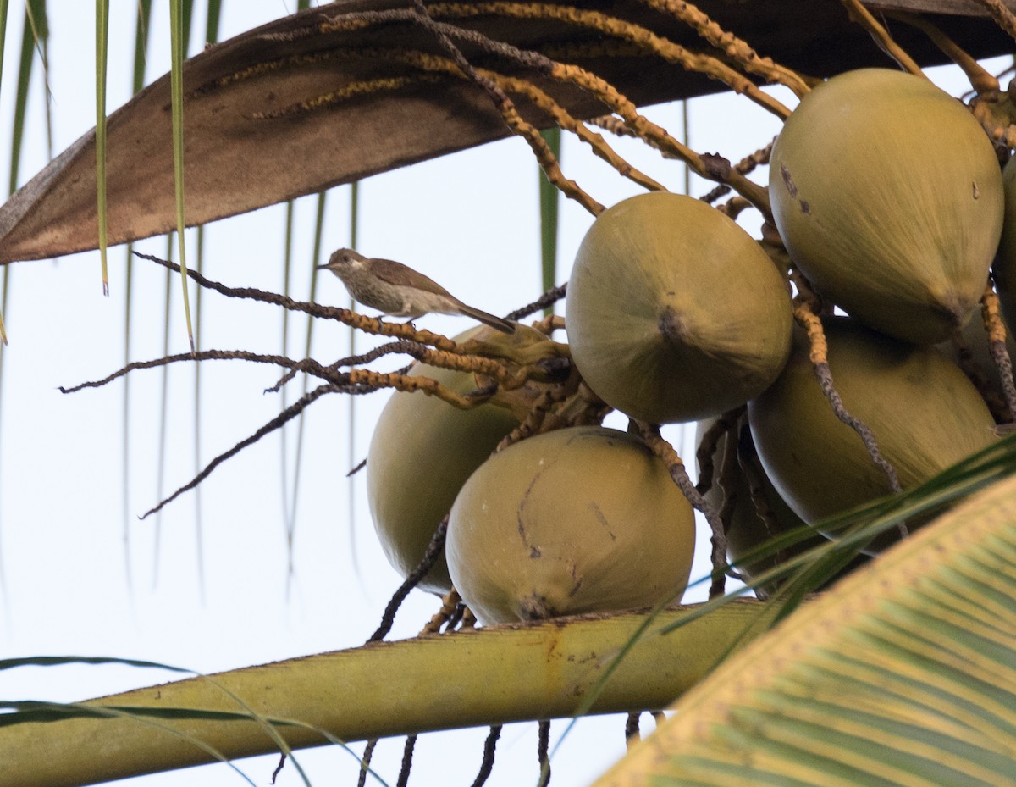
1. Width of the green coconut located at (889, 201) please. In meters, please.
0.169 meters
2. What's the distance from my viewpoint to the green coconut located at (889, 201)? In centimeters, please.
143.3 centimeters
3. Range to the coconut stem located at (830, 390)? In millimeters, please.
1401 millimeters
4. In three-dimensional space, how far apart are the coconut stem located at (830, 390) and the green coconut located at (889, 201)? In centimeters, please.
15.2 centimeters
